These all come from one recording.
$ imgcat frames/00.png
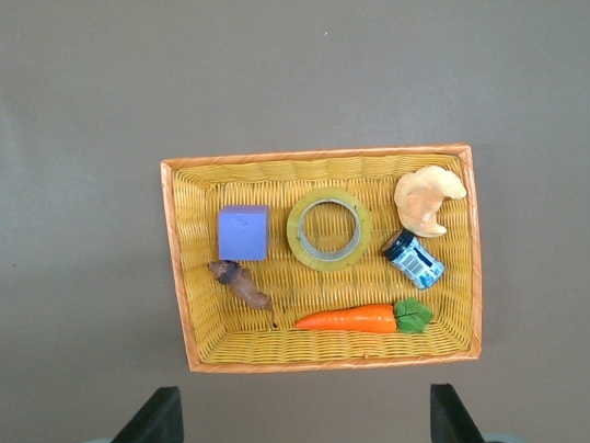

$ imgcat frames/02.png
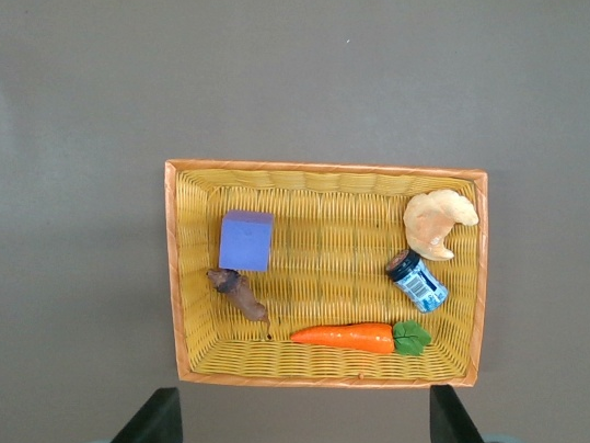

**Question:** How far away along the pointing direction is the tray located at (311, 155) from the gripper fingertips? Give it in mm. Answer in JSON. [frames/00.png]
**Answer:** {"estimate_mm": 380}

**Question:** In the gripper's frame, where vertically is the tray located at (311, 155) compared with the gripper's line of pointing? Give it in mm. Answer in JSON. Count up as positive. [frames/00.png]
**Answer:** {"up_mm": 119}

